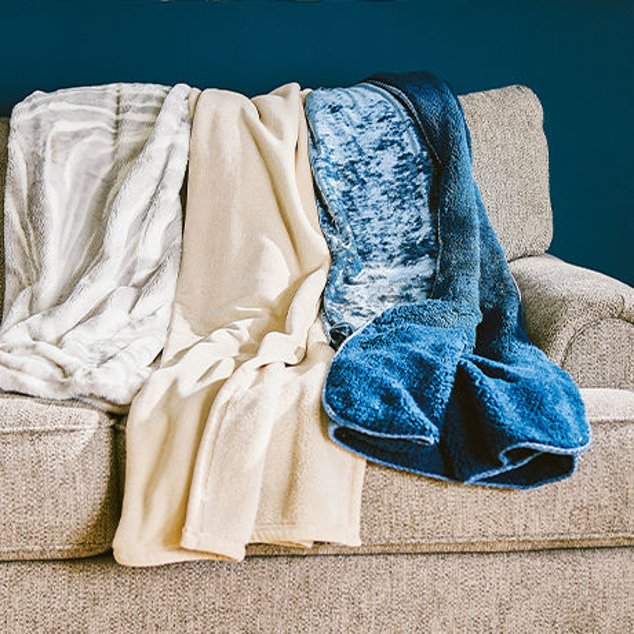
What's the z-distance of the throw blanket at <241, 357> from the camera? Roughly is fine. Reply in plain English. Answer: Depth: 2.2 m.
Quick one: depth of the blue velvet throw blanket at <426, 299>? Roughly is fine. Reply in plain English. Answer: Around 2.3 m.
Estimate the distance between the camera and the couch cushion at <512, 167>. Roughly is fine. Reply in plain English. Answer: Maybe 2.6 m.
